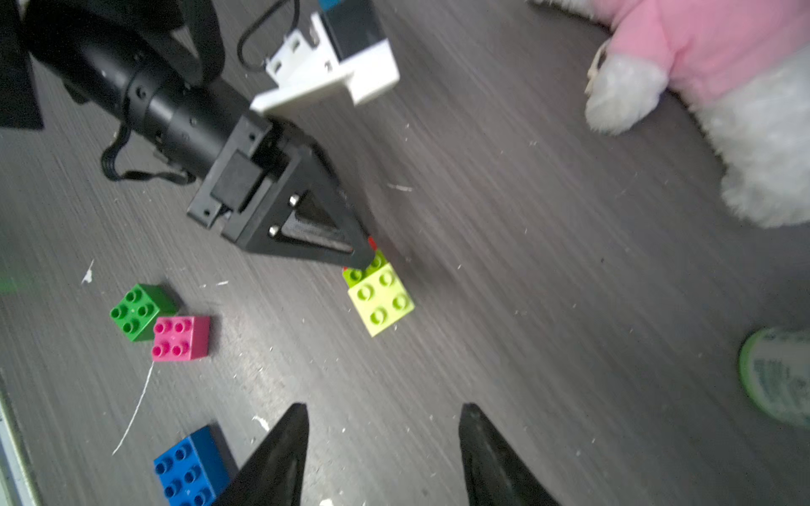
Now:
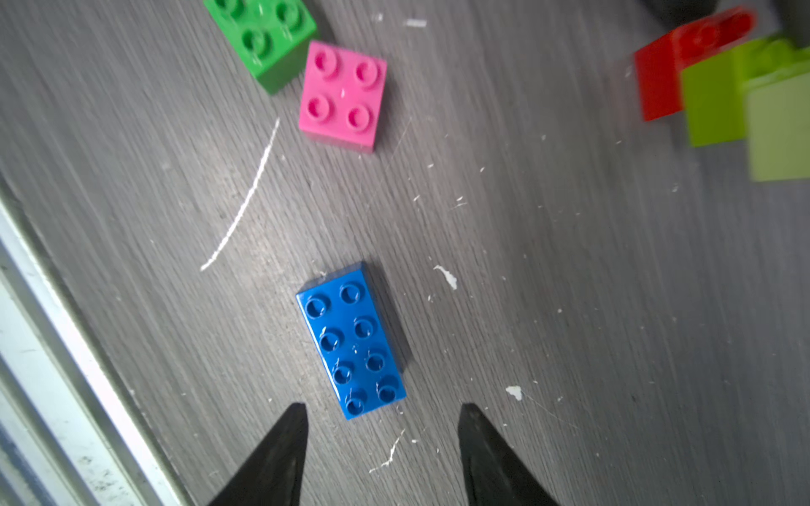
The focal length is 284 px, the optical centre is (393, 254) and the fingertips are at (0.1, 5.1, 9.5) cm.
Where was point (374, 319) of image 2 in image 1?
[198, 468]
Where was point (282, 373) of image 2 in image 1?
out of view
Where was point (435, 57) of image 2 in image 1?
[234, 296]
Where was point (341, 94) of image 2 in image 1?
[172, 339]
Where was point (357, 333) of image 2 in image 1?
[186, 480]
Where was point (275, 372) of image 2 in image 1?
out of view
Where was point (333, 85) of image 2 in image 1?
[167, 336]
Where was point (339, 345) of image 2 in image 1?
[177, 491]
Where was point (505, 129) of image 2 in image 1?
[280, 322]
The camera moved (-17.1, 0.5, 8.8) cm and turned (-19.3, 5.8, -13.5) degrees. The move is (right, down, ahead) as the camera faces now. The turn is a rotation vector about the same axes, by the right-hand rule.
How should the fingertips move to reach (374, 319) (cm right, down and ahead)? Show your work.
Match in image 1: (198, 468)
Lens distortion: small
With the camera's turn undone = (198, 468) rotated by (19.3, -5.8, 13.5) degrees = (155, 308)
Parallax in x = 155 - 374 = -219 px
Pixels from centre = 155 - 393 = -238 px
Depth = (focal length * move right - pixels from centre * move ahead) / parallax = (284 * (-17.1) - (-238) * 8.8) / (-219) = (-4856.4 - (-2094.4)) / (-219) = -2762 / (-219) = 12.6 cm
Right of the camera: about -0.9 cm
Down from the camera: about 2.7 cm
Offset = (right, down, depth) - fingertips = (-0.9, 2.7, 12.6) - (0.1, 5.1, 9.5) = (-1.0, -2.4, 3.1) cm
Between the fingers? no
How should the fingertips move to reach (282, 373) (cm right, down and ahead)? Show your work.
Match in image 1: out of view, so can't triangulate
Depth by eye: about 15.0 cm
Right of the camera: about -5.8 cm
Down from the camera: about 5.8 cm
Offset = (right, down, depth) - fingertips = (-5.8, 5.8, 15.0) - (0.1, 5.1, 9.5) = (-5.9, 0.7, 5.5) cm
Between the fingers? no
